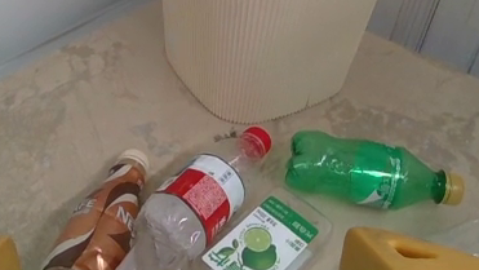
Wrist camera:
Measuring in pixels up from the bottom edge of the photo, is the red-labelled bottle at column 203, row 202 at a lesser height than the lime-labelled bottle at column 265, row 247?
Answer:
No.
Would light from a torch held at the green bottle at column 364, row 169 have to travel left or right across the picture to reach the brown bottle at column 93, row 234?
Answer:
Left.
In which direction, rightward or leftward from the camera, would a sideways sweep of the green bottle at column 364, row 169 bring it into contact with the brown bottle at column 93, row 234?
Answer:
Leftward.
